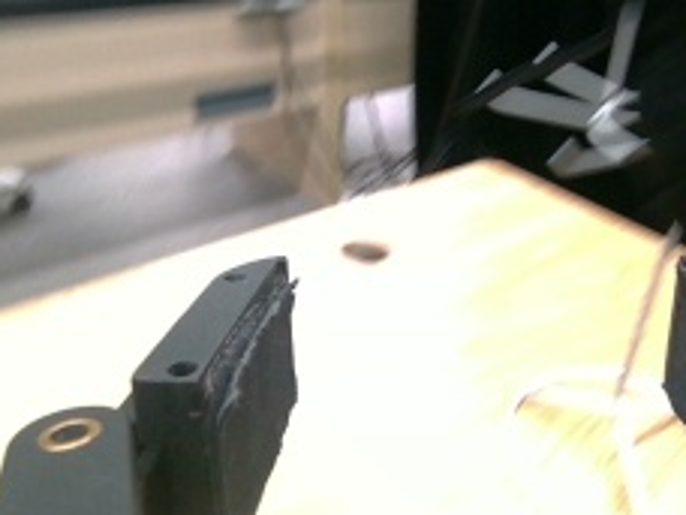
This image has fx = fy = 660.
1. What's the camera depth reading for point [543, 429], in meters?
By my estimate, point [543, 429] is 0.41 m from the camera.
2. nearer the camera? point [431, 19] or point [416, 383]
Of point [431, 19] and point [416, 383], the camera is closer to point [416, 383].
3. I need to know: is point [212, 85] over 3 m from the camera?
no
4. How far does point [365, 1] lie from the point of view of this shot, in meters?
By my estimate, point [365, 1] is 1.67 m from the camera.
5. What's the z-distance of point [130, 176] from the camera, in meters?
The distance from the camera to point [130, 176] comes out to 2.01 m.
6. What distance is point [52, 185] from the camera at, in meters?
The estimated depth of point [52, 185] from the camera is 1.94 m.
